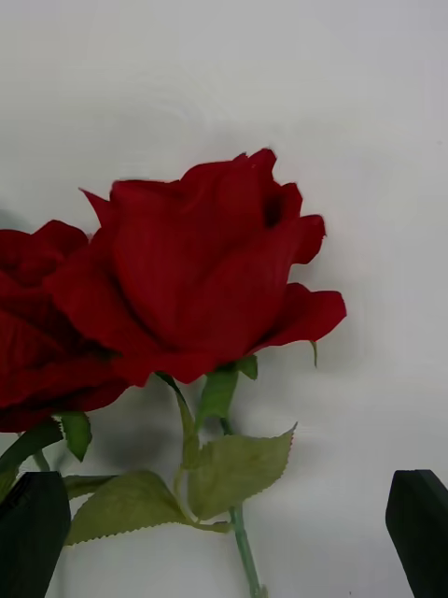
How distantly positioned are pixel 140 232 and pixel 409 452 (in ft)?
0.473

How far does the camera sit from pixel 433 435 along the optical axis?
0.153 m

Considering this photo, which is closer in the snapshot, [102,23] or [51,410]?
[51,410]

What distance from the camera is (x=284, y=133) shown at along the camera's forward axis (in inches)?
5.80

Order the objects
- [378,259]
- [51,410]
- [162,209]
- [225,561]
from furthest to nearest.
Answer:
[225,561] → [378,259] → [51,410] → [162,209]

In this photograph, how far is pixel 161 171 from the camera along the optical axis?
15.8cm

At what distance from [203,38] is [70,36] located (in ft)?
0.195

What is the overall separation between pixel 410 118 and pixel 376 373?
0.333 ft

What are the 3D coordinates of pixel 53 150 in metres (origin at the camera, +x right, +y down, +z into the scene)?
(-0.075, -0.068, 0.165)

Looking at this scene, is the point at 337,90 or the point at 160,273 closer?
the point at 160,273

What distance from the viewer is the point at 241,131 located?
150mm

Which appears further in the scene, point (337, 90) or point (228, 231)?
point (337, 90)

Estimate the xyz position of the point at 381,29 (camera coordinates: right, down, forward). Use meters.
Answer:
(0.061, -0.102, 0.136)

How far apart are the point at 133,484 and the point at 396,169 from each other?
165mm

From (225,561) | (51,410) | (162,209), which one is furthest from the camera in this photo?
(225,561)

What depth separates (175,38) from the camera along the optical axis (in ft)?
0.491

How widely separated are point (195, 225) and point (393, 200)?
0.090m

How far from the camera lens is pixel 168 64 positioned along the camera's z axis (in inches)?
5.96

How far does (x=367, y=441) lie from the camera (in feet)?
0.519

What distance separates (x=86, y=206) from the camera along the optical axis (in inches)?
6.54

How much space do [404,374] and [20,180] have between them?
19.2 cm

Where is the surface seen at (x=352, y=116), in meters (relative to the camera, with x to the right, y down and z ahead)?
(0.052, -0.072, 0.142)

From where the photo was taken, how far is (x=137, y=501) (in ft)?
0.484
